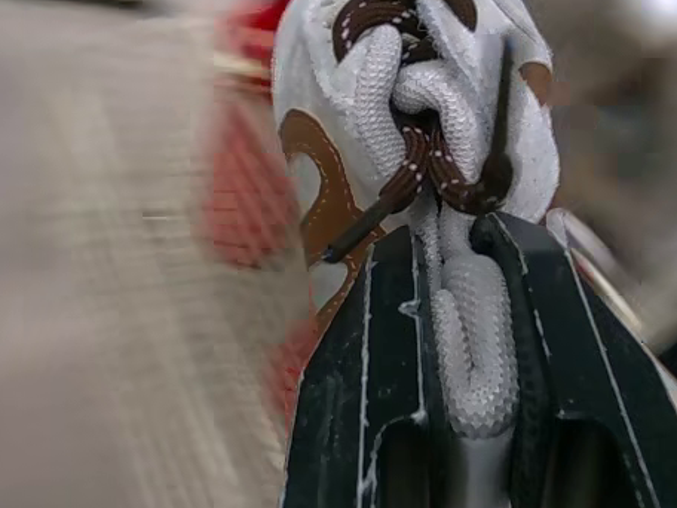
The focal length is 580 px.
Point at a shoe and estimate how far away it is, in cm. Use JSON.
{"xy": [411, 72], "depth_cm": 9.8}
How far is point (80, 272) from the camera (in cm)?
32.4
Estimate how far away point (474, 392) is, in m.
0.065
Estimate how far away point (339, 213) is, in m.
0.109
